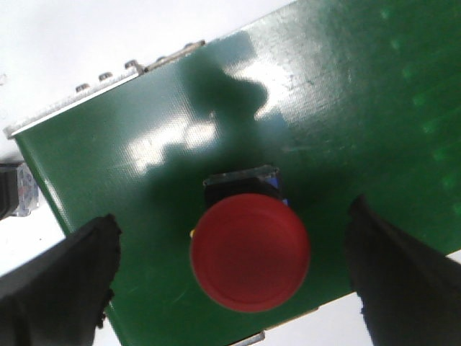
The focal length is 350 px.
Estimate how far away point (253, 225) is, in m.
0.116
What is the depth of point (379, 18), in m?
0.171
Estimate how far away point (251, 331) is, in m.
0.196
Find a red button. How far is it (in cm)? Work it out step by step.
Pixel: (250, 251)
Edge pixels: (191, 253), (310, 253)
Size in pixels = 310 - 191 = 119 px
Real size: about 4.0 cm
Depth = focal length * real size / size in pixels = 350 * 4.0 / 119 = 11.8 cm
